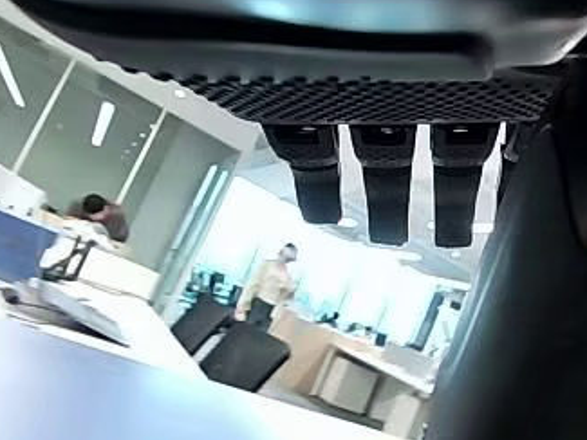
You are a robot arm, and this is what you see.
Query: Is the spot at (x=362, y=92) at a shallower depth than the spot at (x=526, y=334)? Return a boolean.
Result: False
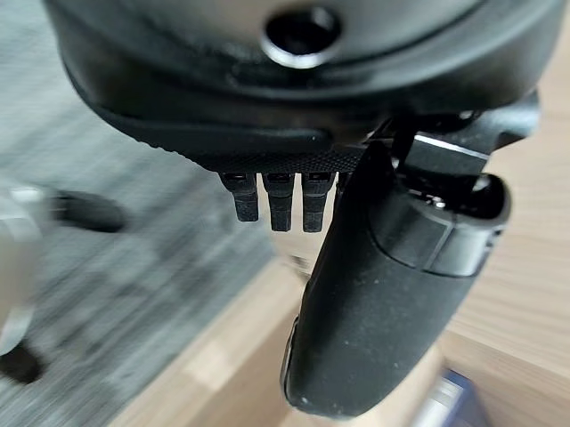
Query: Is the spot at (x=241, y=267) at a shallower depth than the spot at (x=283, y=162)? Return a boolean.
Result: False
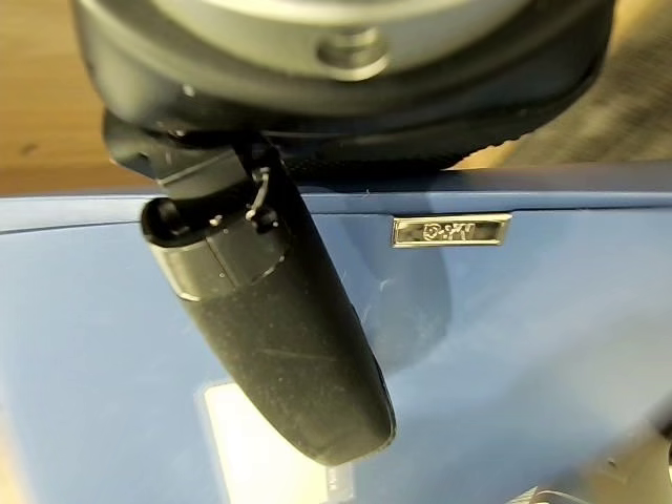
Query: Is the spot at (x=290, y=169) at a shallower depth than the spot at (x=270, y=225)? Return a boolean.
Result: False
